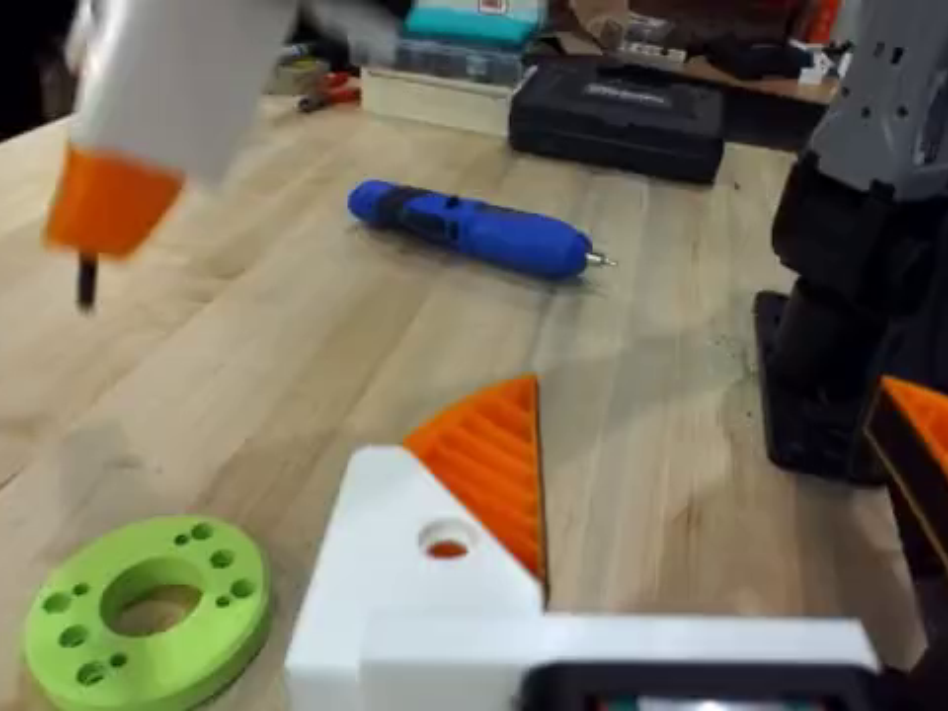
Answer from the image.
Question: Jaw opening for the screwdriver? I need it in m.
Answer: About 0.05 meters

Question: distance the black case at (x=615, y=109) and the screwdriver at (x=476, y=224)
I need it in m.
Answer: About 0.31 meters

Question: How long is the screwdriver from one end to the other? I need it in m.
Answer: About 0.22 meters

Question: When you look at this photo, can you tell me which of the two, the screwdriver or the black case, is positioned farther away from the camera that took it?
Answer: The black case

